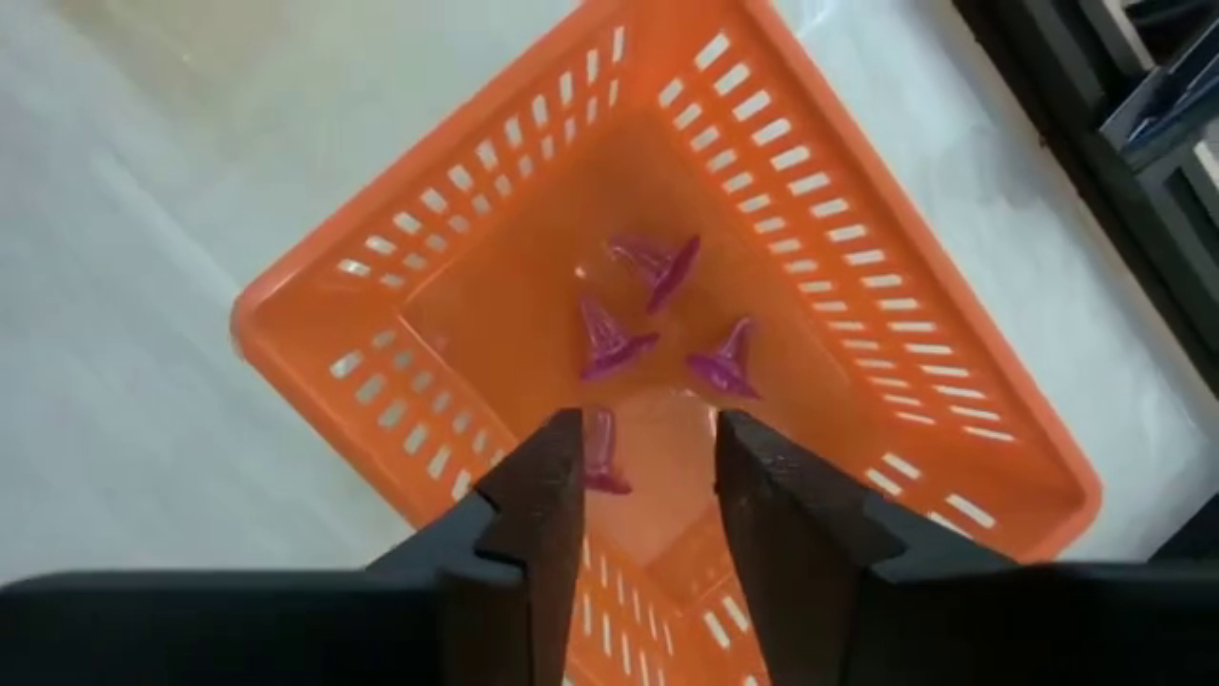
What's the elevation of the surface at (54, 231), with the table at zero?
Its height is 0 mm.
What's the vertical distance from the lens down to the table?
The camera is at 173 mm.
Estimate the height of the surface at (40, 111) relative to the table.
It's 0 mm up.
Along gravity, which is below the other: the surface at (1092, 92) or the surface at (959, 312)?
It's the surface at (1092, 92).
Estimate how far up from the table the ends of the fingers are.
The tips are 70 mm up.
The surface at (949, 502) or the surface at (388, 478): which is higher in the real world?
It's the surface at (388, 478).
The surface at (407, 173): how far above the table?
Its height is 57 mm.
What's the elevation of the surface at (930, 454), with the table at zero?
It's 21 mm up.
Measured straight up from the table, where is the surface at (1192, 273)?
Its height is 16 mm.
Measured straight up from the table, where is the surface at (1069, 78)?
Its height is 16 mm.
